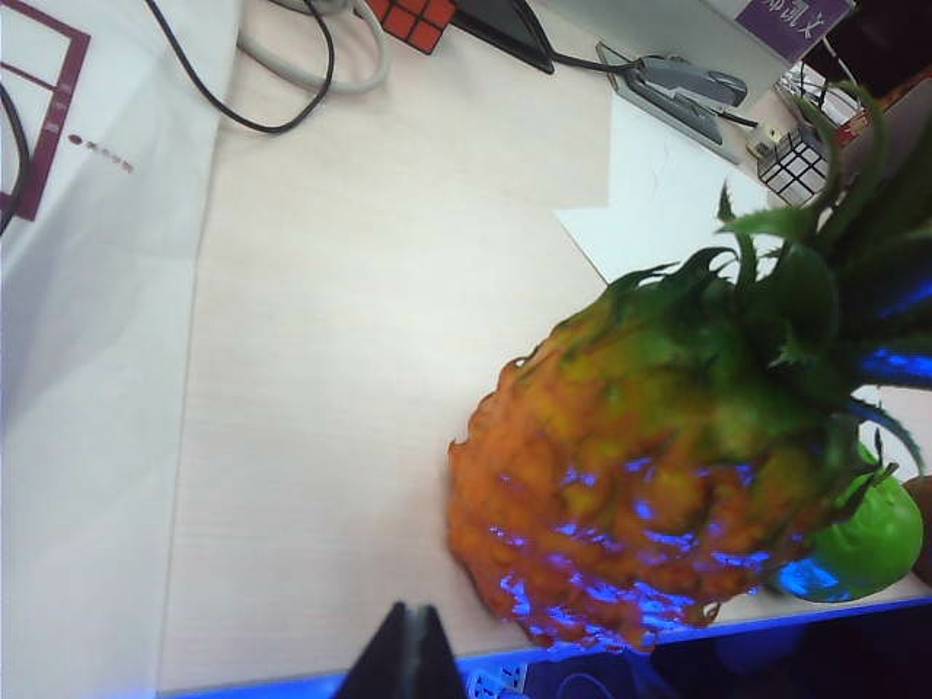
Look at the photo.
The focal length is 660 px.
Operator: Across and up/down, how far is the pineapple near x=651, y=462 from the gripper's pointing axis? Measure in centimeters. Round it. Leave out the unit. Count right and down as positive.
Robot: [+5, +3]
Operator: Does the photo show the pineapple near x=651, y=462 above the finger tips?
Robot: yes
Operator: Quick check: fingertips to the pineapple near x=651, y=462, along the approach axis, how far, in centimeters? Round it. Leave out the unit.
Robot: 7
